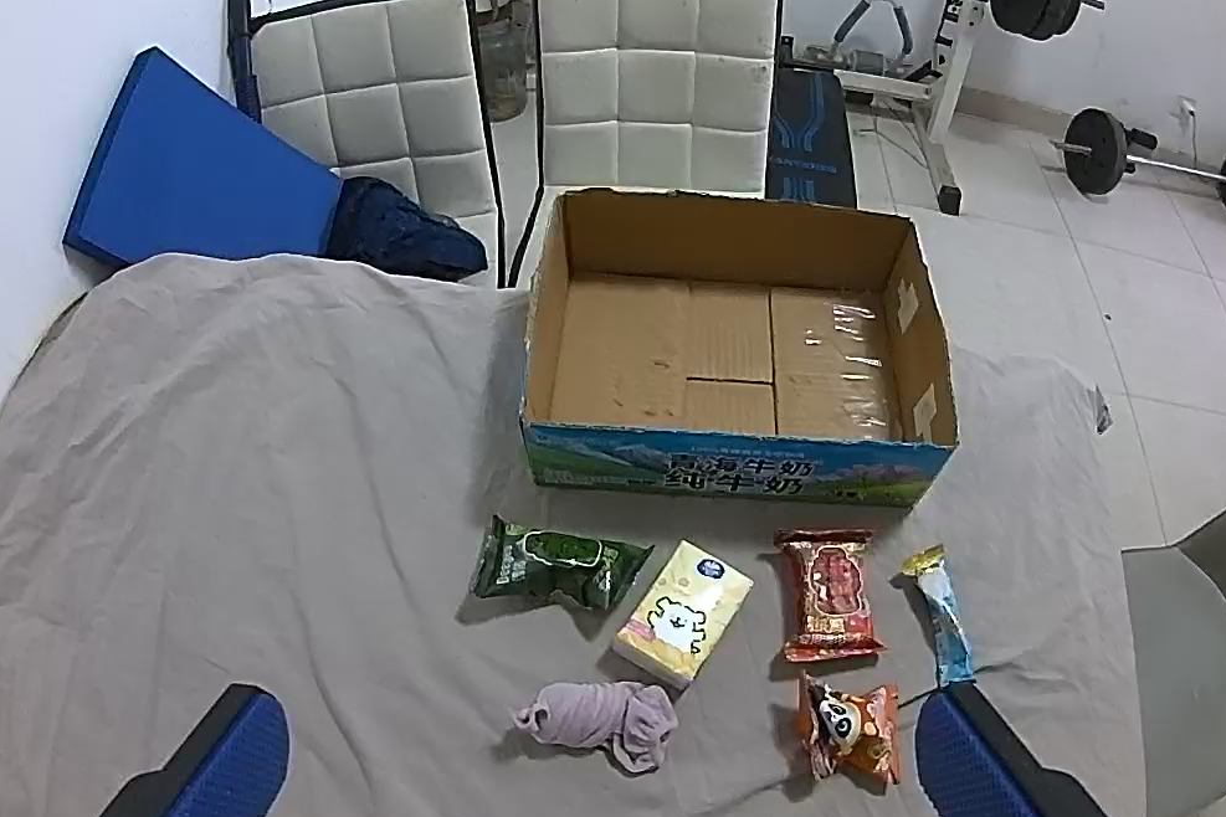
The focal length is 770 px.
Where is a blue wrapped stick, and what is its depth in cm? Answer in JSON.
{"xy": [942, 630], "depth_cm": 55.0}
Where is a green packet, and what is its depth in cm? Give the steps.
Location: (549, 566)
Endpoints: (481, 556), (631, 584)
Size in the image = √((631 - 481)² + (584 - 556)²) = 153 px
Real size ≈ 11.5 cm
Distance = focal length × real size / size in the image = 770 × 11.5 / 153 = 57.9 cm
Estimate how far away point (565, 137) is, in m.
1.217
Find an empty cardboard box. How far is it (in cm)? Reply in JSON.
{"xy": [734, 345], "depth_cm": 69.8}
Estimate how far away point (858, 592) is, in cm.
55.3
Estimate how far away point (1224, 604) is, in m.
0.837
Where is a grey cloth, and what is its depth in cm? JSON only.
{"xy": [198, 517], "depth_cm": 60.4}
